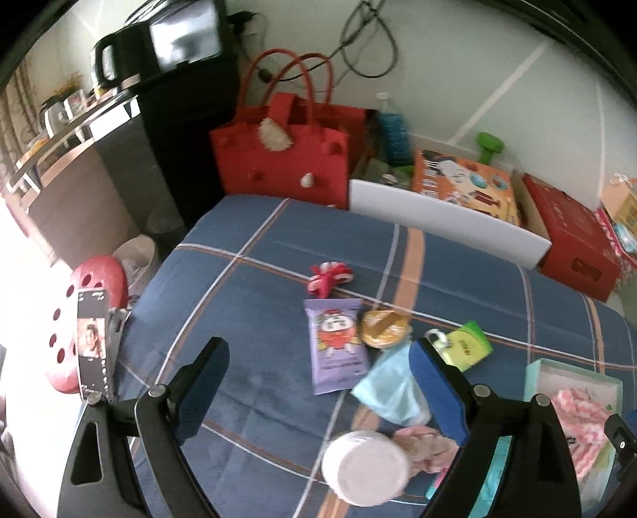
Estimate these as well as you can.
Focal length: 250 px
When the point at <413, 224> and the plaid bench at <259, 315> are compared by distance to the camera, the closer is the plaid bench at <259, 315>.
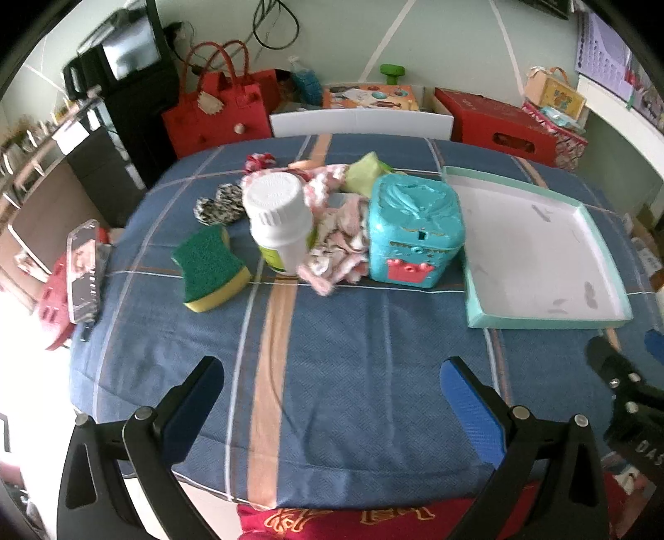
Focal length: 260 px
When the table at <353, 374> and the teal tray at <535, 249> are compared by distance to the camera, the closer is the table.
